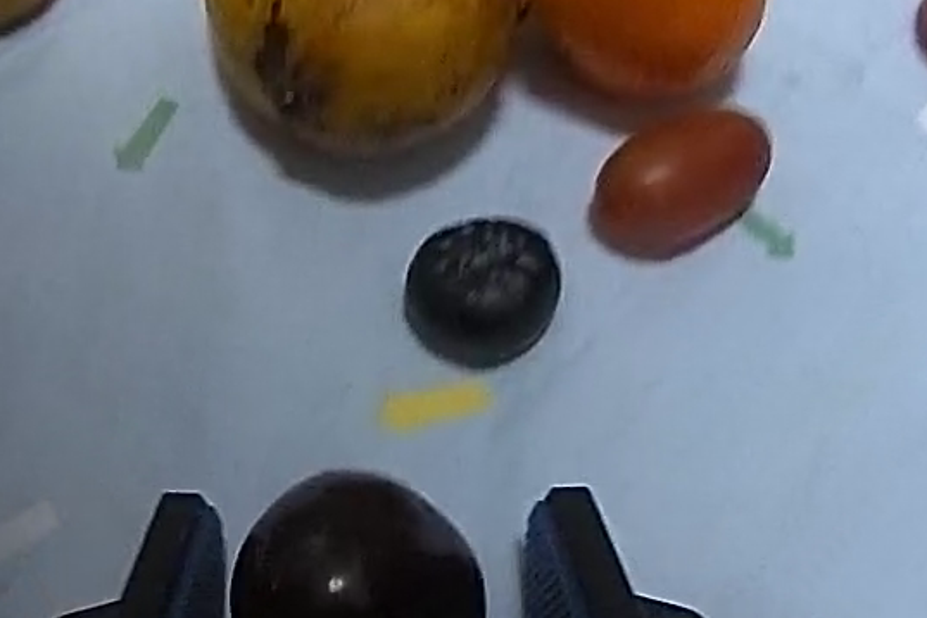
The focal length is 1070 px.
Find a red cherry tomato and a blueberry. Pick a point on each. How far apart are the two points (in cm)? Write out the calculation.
Red cherry tomato: pixel (682, 156), depth ≈ 14.8 cm
Blueberry: pixel (484, 287), depth ≈ 14.1 cm
Gap across the image ≈ 3.5 cm
Depth gap = 14.8 − 14.1 = 0.7 cm
Straight-line distance = √(gap across the image² + depth gap²) = √(3.5² + 0.7²) = 3.6 cm
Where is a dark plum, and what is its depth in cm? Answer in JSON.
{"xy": [358, 617], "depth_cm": 10.3}
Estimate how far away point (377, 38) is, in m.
0.140
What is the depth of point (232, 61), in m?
0.157
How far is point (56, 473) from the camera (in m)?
0.135
